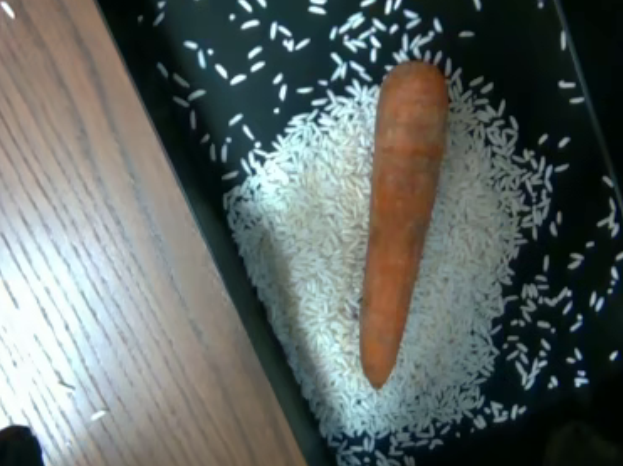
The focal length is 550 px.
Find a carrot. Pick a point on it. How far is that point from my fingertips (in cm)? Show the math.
Where the fingertips would meet: at (287, 453), depth: about 9.5 cm
Carrot: at (413, 101), depth: about 20.2 cm
Ahead = object depth - fingertip depth = 20.2 - 9.5 = 10.7 cm
Right of the fingertips: about 4.6 cm
Down from the fingertips: about -9.3 cm
Total distance = sqrt(ahead^2 + right^2 + down^2) = sqrt(10.7^2 + 4.6^2 + (-9.3)^2) = 14.9 cm
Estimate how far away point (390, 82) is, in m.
0.208
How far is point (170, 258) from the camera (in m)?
0.225
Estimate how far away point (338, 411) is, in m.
0.239
